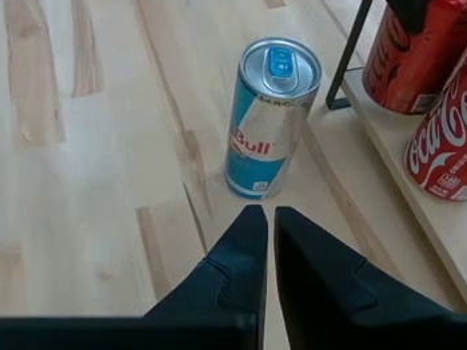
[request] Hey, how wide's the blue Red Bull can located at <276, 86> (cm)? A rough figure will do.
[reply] 5
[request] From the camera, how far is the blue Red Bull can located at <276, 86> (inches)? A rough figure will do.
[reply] 10
